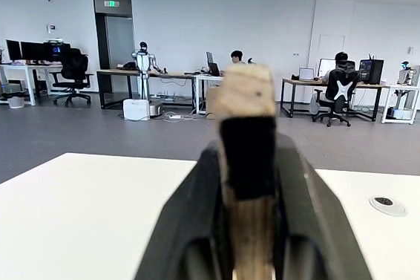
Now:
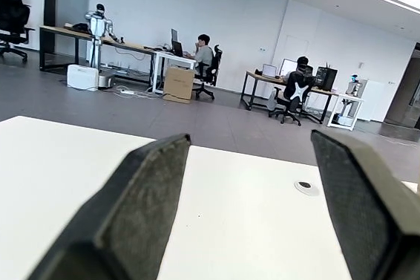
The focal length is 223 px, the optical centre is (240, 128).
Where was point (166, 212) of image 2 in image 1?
on the gripper
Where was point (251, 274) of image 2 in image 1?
out of view
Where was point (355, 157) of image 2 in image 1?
on the gripper
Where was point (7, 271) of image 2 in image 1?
out of view
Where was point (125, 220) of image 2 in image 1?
on the gripper
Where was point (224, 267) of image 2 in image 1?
out of view
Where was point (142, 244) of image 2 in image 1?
on the gripper
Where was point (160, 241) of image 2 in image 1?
on the gripper
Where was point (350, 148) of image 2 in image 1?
on the gripper
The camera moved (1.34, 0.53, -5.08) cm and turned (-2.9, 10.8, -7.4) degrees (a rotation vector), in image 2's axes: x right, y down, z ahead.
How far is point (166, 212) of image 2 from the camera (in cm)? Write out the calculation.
In image 1: it moves with the camera, so can't triangulate
Depth by eye ≈ 7.8 cm
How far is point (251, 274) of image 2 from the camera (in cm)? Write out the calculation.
In image 1: out of view, so can't triangulate
Depth by eye ≈ 29.8 cm
